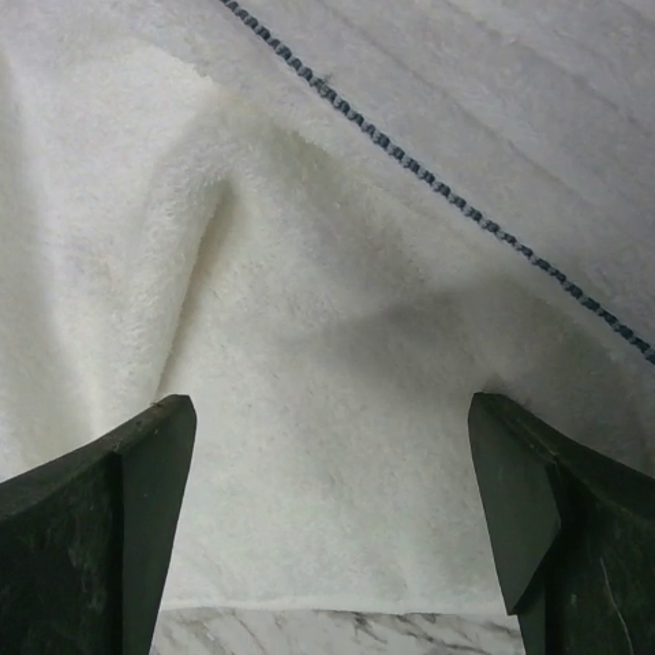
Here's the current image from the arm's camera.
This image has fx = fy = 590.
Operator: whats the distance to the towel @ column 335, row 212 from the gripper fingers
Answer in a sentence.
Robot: The distance from the fingertips to the towel @ column 335, row 212 is 5 centimeters.
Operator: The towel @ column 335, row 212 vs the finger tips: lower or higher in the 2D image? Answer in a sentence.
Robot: In the 2D image, the towel @ column 335, row 212 appears higher than the finger tips.
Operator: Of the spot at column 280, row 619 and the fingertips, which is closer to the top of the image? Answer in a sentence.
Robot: The fingertips are nearer the top of the image than the spot at column 280, row 619.
